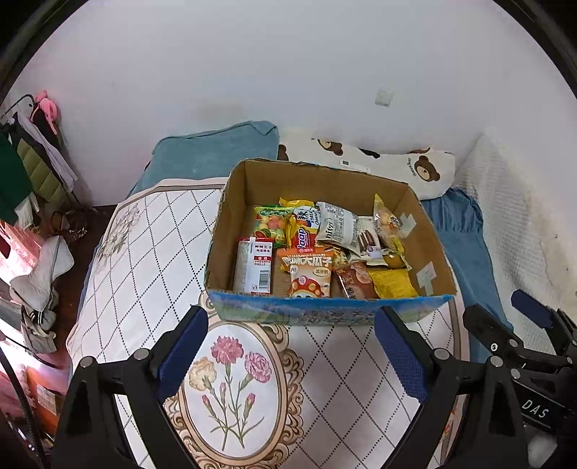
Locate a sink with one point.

Not found

